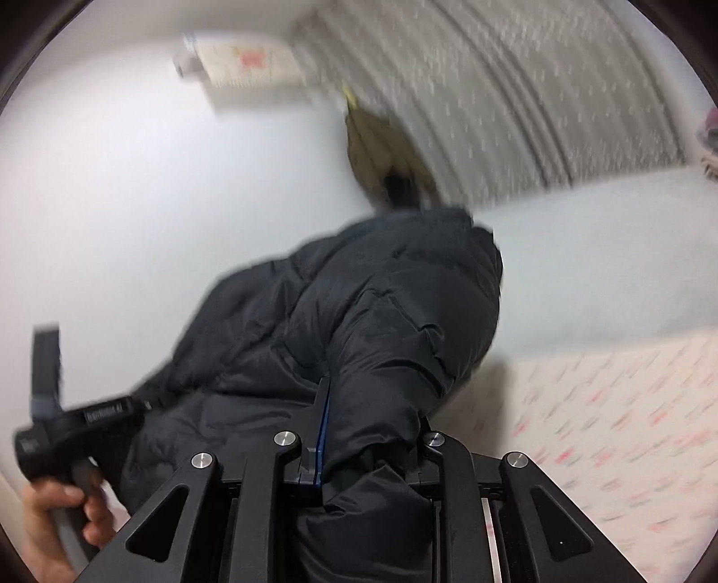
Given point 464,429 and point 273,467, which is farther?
point 464,429

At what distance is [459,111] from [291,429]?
2139mm

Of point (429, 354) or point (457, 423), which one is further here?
point (457, 423)

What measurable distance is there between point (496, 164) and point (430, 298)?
2.026 meters

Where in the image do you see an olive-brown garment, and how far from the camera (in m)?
[382, 144], 1.675 m

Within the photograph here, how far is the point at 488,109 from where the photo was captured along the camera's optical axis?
53.43 inches

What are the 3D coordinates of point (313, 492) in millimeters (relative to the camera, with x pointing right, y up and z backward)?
(-12, -46, -61)

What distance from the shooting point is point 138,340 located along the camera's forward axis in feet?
2.789

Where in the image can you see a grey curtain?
(516,99)

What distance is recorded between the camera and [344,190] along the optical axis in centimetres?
175.5

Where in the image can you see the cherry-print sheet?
[619,417]

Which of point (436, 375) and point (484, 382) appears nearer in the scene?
point (436, 375)

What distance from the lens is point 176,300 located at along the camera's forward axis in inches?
38.84

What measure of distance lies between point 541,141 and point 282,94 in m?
1.835

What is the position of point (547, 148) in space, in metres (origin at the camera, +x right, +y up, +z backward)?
(1.285, 1.130, -1.306)

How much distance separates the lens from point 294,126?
4.982ft

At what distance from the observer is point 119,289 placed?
0.812 meters

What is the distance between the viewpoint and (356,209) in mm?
1808

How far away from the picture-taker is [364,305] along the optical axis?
122 mm

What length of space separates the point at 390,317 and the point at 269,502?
0.266ft
